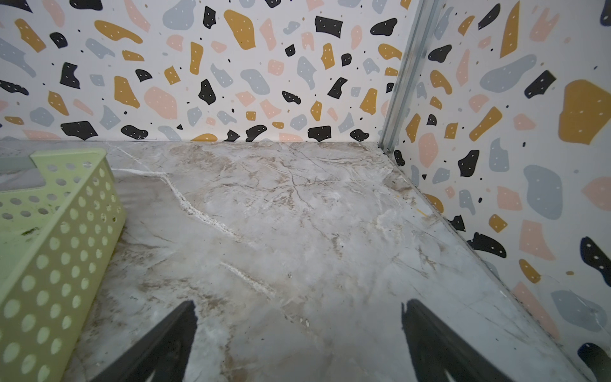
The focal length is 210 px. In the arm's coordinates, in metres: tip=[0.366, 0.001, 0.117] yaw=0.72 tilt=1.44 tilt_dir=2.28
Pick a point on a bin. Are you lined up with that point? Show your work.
Bin: pixel (56, 265)
Where the gripper would land if it went straight down: below the image
Error right in the image ~ -0.165 m
Error up in the image ~ 0.045 m
Image right, in the arm's axes = (cos(yaw), sin(yaw)) = (cos(0.72), sin(0.72)) = (0.752, 0.659)
Image up, in the arm's axes = (-sin(yaw), cos(yaw)) = (-0.659, 0.752)
Move = error right * image right + error up * image up = -0.165 * (0.752, 0.659) + 0.045 * (-0.659, 0.752) = (-0.154, -0.075) m
Target = tip + move = (0.366, 0.001) + (-0.154, -0.075) = (0.212, -0.074) m
Distance to move = sqrt((-0.154)**2 + (-0.075)**2) = 0.171 m
Lined up (within 0.02 m)? 0.171 >= 0.02, so no
